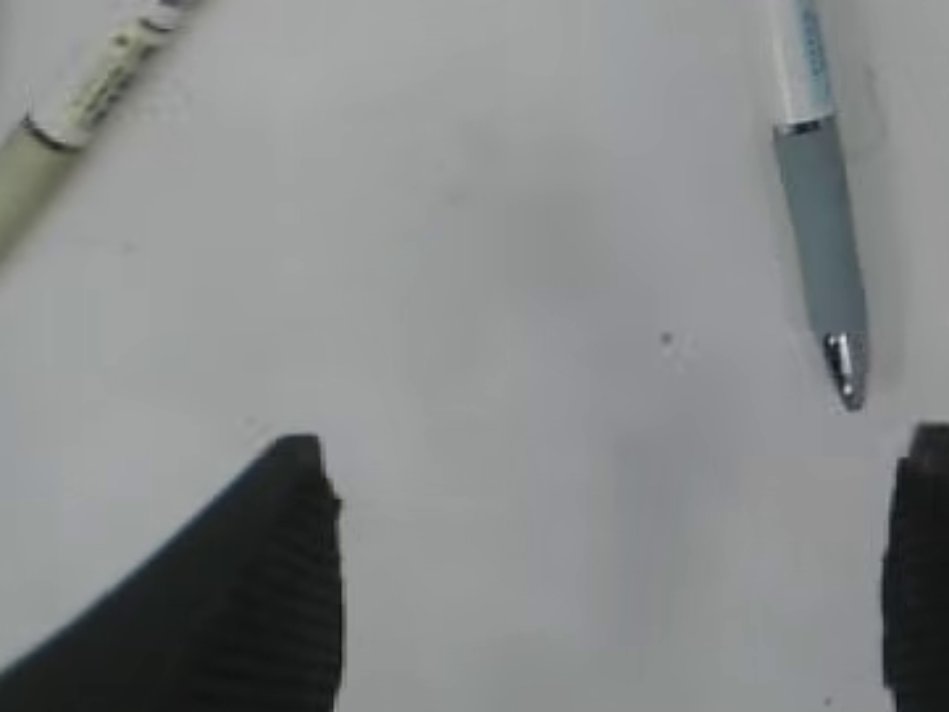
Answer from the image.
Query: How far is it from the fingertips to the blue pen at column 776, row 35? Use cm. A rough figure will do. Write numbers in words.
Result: Thirteen centimetres
